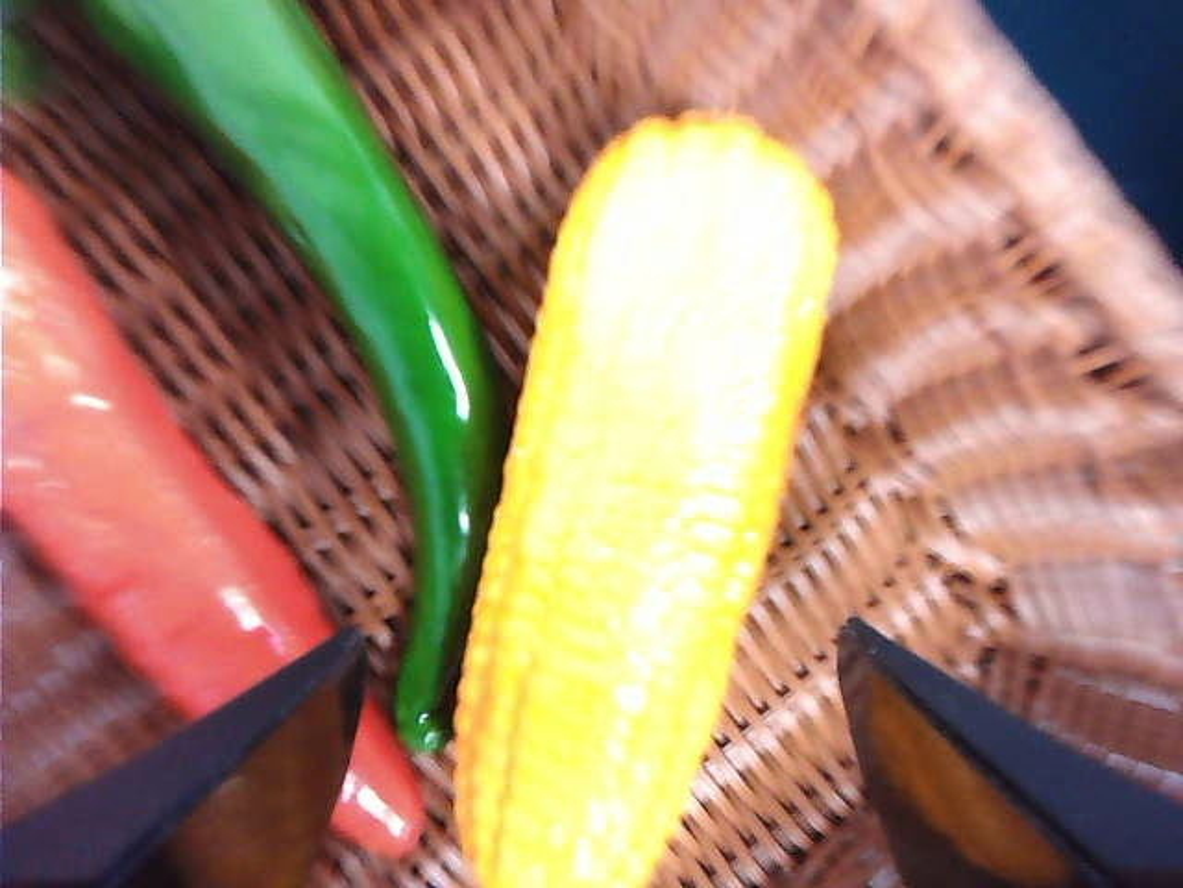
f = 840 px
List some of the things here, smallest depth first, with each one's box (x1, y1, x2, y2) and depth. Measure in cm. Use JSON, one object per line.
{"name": "yellow corn cob", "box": [457, 115, 835, 888], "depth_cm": 12.5}
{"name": "green chili pepper", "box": [85, 0, 506, 749], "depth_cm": 13.8}
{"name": "red chili pepper", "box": [0, 172, 423, 857], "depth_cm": 14.2}
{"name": "brown wicker basket", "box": [2, 0, 1183, 886], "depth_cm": 15.8}

